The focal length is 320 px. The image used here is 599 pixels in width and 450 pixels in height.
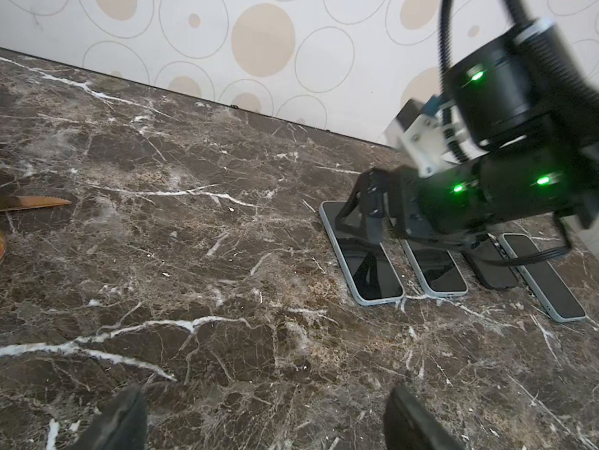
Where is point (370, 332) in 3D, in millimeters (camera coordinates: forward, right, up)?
(381, 79, -116)

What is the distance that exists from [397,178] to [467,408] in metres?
0.248

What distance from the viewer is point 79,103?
1.351 feet

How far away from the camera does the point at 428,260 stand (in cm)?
48.5

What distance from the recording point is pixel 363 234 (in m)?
0.337

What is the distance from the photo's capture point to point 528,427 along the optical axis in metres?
0.389

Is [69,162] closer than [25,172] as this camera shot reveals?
No

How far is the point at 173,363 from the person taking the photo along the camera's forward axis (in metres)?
0.275

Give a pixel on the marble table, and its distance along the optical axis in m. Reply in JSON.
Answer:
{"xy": [157, 286], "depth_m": 0.309}

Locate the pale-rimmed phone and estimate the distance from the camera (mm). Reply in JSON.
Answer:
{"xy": [362, 261], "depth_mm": 433}

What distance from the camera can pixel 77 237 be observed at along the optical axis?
0.303m

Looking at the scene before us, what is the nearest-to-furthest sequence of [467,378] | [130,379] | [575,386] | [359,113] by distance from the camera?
[130,379]
[467,378]
[575,386]
[359,113]

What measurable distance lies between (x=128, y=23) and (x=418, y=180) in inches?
18.24

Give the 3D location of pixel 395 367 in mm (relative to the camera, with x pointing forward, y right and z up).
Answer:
(367, 102, -146)

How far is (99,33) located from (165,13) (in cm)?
10.6

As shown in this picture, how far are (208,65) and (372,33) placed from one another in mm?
277

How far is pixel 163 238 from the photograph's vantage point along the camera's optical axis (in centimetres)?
34.3

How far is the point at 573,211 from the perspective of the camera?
0.812 ft

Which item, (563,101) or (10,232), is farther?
(10,232)
